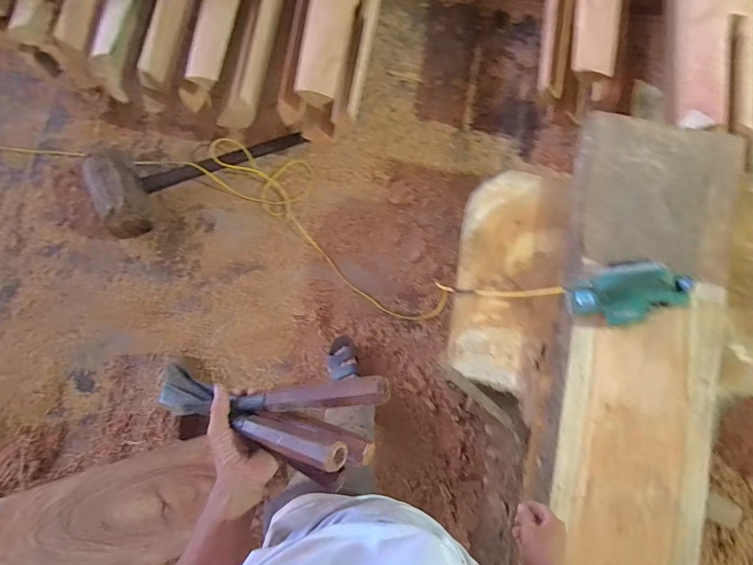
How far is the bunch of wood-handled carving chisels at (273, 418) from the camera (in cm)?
56.4
